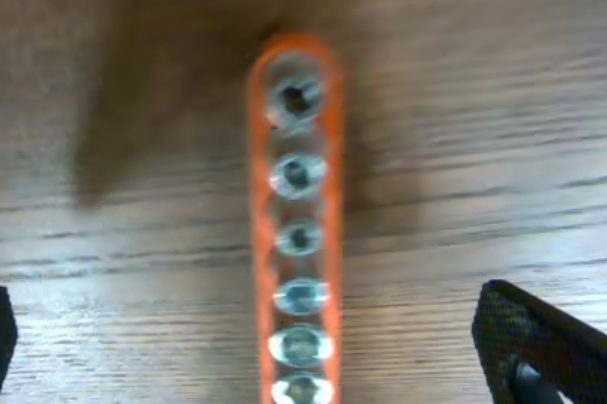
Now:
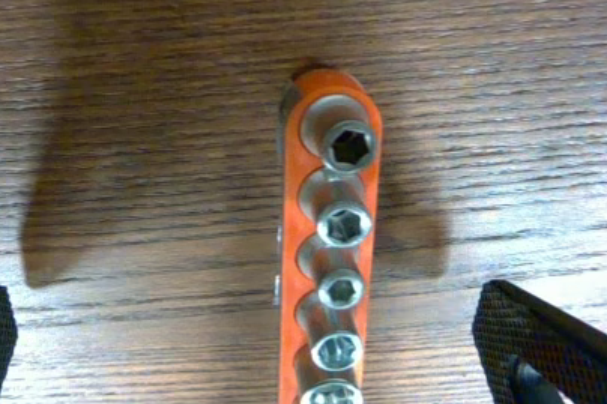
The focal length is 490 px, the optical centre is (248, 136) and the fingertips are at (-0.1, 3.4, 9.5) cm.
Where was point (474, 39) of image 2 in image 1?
out of view
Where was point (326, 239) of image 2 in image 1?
[285, 193]
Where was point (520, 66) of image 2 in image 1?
[483, 22]
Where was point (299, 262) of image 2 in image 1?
[267, 217]
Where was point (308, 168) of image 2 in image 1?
[267, 126]
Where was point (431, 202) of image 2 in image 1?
[403, 160]
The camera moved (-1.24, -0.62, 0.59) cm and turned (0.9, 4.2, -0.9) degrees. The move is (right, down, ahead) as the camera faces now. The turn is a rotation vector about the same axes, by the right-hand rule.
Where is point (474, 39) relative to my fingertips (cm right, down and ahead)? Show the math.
Same point in image 1: out of view, so can't triangulate
Estimated depth ≈ 8.7 cm
Right of the camera = (x - centre x) · depth / focal length = (474 - 248) · 8.7 / 490 = 4.0 cm
Down from the camera = (y - centre y) · depth / focal length = (39 - 136) · 8.7 / 490 = -1.7 cm
From the fingertips = (right, down, depth) - fingertips = (4.0, -1.7, 8.7) - (-0.1, 3.4, 9.5) = (4.1, -5.1, -0.8) cm
Would the fingertips close on that exact spot? no
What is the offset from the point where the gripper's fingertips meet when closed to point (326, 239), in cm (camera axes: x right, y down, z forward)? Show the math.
Same point in image 1: (285, 193)
Lens distortion: small
Corrected for the turn = (285, 193) rotated by (-0.9, -4.2, 0.9) degrees = (248, 201)
Disparity in x = 248 - 326 = -78 px
Pixels from centre = 248 - 248 = 0 px
Depth = (focal length · move right - pixels from centre · move ahead) / disparity = (490 · (-1.24) - 0 · 0.59) / (-78) = (-607.6 - 0) / (-78) = -607.6 / (-78) = 7.8 cm
Right of the camera = (x - centre x) · depth / focal length = (326 - 248) · 7.8 / 490 = 1.2 cm
Down from the camera = (y - centre y) · depth / focal length = (239 - 136) · 7.8 / 490 = 1.6 cm
From the fingertips = (right, down, depth) - fingertips = (1.2, 1.6, 7.8) - (-0.1, 3.4, 9.5) = (1.3, -1.8, -1.7) cm
Would the fingertips close on that exact spot? no
